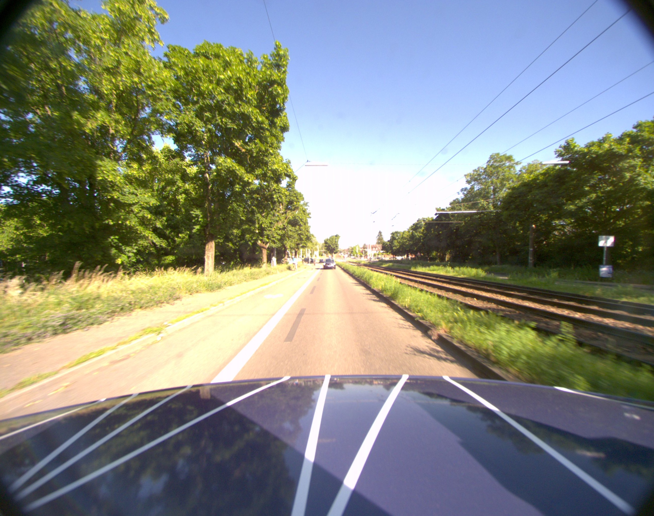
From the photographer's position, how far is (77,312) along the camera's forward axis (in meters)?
5.45

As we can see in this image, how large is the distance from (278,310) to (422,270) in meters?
21.3

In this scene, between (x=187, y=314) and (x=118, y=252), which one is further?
(x=118, y=252)

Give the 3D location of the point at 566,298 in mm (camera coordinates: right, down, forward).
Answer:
(9592, 1549, 9259)

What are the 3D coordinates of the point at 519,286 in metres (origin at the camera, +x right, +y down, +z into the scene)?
(9.84, 1.31, 11.80)

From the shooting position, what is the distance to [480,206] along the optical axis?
30.4 metres

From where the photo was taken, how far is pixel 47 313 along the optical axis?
5.40m

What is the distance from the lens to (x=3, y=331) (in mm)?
4536

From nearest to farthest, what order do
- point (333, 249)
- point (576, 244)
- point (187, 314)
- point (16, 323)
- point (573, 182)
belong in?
1. point (16, 323)
2. point (187, 314)
3. point (573, 182)
4. point (576, 244)
5. point (333, 249)

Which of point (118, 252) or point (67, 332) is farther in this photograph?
point (118, 252)

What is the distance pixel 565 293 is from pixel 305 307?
35.5 ft

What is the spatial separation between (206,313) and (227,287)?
528 centimetres

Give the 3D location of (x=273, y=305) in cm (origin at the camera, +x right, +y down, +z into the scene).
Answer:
(-205, 166, 855)

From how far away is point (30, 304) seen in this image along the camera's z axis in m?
5.09

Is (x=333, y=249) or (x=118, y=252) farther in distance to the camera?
(x=333, y=249)

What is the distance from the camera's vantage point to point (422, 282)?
1589 centimetres

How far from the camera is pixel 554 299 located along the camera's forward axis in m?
9.01

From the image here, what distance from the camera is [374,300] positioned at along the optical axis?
868cm

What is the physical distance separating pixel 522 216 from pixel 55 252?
3052 centimetres

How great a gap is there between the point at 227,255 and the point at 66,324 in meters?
25.2

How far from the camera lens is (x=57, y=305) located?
4895mm

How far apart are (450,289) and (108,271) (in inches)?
654

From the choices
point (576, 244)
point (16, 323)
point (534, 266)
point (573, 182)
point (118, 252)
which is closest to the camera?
point (16, 323)
